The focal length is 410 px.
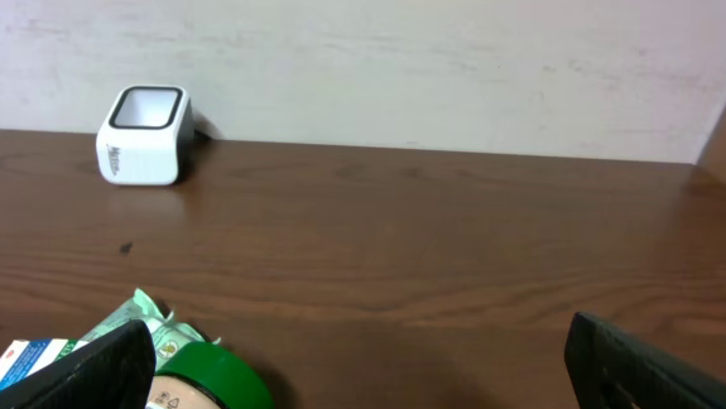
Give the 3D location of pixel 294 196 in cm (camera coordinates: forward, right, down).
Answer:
(48.4, -8.1, -1.0)

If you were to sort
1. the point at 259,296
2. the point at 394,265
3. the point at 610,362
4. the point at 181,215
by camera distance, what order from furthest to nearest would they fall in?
the point at 181,215 → the point at 394,265 → the point at 259,296 → the point at 610,362

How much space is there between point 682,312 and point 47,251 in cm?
57.1

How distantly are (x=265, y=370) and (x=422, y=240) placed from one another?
0.21 meters

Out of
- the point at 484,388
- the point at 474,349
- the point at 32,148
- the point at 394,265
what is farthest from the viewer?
the point at 32,148

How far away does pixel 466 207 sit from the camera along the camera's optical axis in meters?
0.49

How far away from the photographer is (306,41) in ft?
1.79

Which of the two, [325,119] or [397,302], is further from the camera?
[325,119]

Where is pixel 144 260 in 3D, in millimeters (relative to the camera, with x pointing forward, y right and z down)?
(366, -199, 51)

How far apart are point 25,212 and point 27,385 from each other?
464 mm

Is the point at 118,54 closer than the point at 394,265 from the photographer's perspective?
No

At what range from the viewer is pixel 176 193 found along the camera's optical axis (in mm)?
471

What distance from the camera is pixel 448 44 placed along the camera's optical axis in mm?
554

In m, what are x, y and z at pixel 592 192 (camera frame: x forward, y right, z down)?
(0.543, 0.302, -0.016)

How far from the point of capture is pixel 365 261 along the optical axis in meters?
0.39

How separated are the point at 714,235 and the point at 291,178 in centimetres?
50.0

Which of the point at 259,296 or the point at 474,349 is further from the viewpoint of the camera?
the point at 259,296

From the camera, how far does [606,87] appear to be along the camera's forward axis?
587mm

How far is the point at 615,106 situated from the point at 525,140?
13.1cm

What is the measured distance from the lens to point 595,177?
1.924 feet

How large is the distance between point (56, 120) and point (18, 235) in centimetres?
29.1

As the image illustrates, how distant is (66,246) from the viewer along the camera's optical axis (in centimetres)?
37.4

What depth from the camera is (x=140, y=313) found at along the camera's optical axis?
27.7cm
